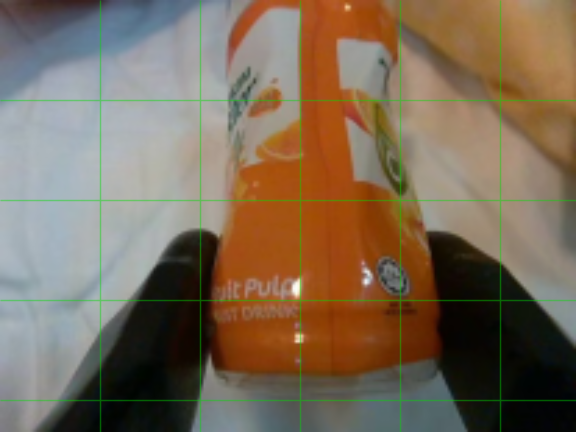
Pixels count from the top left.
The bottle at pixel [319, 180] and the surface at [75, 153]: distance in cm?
14.0 centimetres
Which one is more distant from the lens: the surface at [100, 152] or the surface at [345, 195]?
the surface at [100, 152]
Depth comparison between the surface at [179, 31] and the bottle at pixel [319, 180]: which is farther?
the surface at [179, 31]
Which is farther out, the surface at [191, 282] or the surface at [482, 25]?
the surface at [482, 25]
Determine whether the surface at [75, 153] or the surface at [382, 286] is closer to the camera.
the surface at [382, 286]
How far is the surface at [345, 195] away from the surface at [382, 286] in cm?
1.8 centimetres
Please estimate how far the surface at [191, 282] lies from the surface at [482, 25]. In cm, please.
13.3 centimetres
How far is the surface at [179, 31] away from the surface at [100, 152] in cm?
7.9 centimetres
